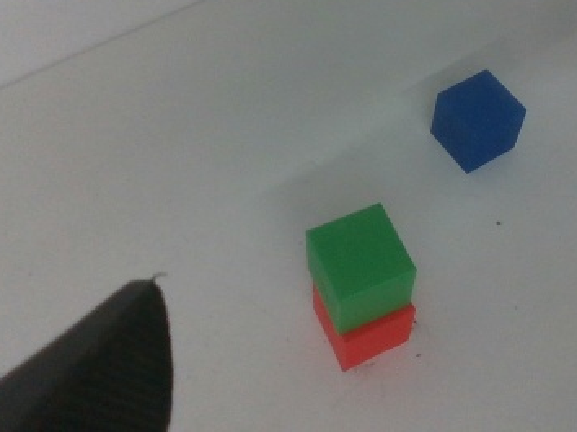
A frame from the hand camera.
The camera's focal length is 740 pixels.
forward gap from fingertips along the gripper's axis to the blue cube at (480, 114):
16.6 inches.
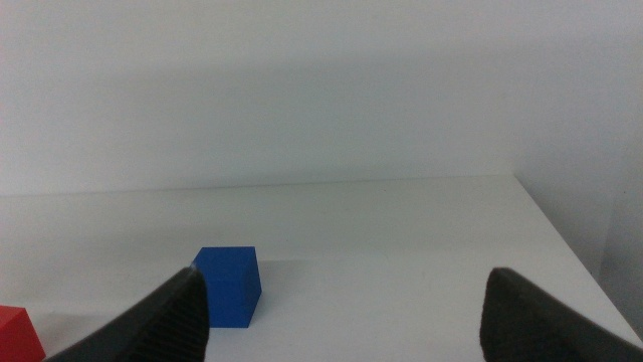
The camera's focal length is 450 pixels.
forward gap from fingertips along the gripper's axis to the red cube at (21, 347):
7.0 inches.
